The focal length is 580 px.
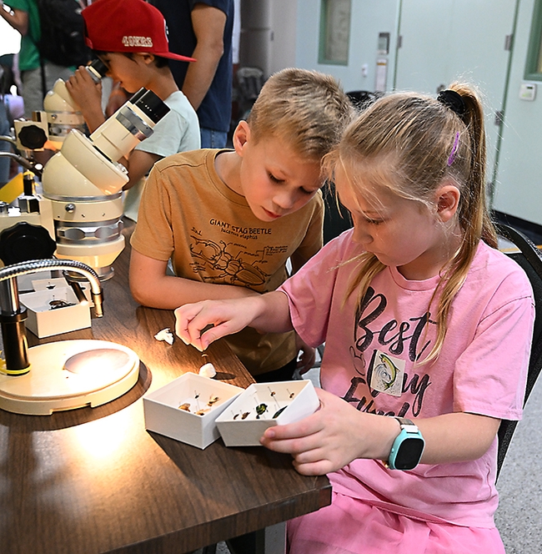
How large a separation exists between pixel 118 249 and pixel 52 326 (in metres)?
0.25

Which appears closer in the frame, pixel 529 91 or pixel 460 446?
pixel 460 446

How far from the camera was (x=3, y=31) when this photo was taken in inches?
110

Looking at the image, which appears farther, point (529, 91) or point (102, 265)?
point (529, 91)

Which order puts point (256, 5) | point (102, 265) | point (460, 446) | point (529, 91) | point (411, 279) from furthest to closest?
point (256, 5) → point (529, 91) → point (102, 265) → point (411, 279) → point (460, 446)

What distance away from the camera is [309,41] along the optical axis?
678cm

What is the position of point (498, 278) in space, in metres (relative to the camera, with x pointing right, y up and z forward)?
(0.37, 0.00, 0.95)

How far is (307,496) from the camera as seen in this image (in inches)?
26.4

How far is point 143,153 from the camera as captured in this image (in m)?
1.86

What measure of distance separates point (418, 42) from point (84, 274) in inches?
212

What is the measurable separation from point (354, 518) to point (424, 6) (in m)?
5.34

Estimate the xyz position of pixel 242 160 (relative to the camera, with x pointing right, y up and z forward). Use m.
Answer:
(-0.06, 0.25, 1.26)

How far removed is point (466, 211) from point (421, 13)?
16.5 feet

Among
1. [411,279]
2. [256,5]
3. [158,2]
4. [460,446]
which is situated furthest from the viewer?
[256,5]

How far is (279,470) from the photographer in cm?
70

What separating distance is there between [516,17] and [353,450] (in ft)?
15.1

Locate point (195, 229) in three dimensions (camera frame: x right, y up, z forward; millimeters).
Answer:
(-173, 110, 1333)

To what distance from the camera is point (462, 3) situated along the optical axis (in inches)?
190

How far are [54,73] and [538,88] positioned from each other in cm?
343

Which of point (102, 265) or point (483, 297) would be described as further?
point (102, 265)

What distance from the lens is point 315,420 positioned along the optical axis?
2.39ft

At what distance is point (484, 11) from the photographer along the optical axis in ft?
15.2

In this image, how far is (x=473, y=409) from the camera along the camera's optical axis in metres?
0.86
